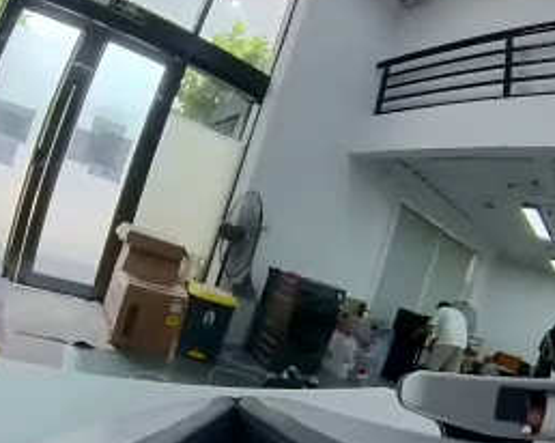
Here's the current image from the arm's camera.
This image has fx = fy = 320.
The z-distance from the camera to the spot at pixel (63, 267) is 8 ft.
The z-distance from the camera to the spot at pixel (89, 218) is 8 ft.
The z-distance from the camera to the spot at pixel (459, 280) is 19 ft.
